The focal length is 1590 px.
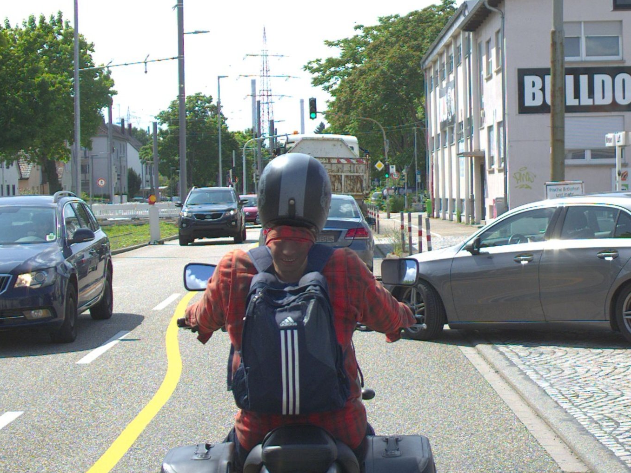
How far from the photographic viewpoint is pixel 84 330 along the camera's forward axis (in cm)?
1634

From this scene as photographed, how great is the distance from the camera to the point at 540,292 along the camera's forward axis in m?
15.1

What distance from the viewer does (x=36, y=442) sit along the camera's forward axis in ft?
32.3

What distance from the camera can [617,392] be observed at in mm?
11572

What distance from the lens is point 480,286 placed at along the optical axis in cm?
1560

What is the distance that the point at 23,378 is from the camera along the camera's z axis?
43.2ft

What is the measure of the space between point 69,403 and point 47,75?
6565 centimetres

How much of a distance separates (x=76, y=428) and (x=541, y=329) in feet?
20.0

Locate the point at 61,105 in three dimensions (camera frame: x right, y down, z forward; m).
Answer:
(-11.90, -6.09, 74.82)

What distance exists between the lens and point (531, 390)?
12086 millimetres

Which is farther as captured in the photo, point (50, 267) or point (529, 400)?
point (50, 267)

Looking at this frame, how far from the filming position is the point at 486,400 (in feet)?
39.1

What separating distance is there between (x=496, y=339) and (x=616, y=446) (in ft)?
21.9

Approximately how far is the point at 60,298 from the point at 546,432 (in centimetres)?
690

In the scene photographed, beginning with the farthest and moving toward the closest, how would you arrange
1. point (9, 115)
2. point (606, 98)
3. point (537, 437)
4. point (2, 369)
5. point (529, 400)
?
point (9, 115) → point (606, 98) → point (2, 369) → point (529, 400) → point (537, 437)

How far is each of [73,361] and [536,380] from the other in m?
4.25

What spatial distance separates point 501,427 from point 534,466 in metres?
1.51

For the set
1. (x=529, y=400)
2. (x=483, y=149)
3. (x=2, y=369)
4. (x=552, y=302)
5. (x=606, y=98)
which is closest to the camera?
(x=529, y=400)

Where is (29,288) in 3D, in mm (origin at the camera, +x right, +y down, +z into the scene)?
(-2827, 510, 15805)

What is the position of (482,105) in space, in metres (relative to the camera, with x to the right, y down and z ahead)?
(6.69, -5.20, 63.53)

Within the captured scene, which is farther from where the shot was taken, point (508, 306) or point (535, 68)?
point (535, 68)

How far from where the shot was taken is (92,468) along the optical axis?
9004 millimetres

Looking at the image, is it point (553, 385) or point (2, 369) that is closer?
point (553, 385)
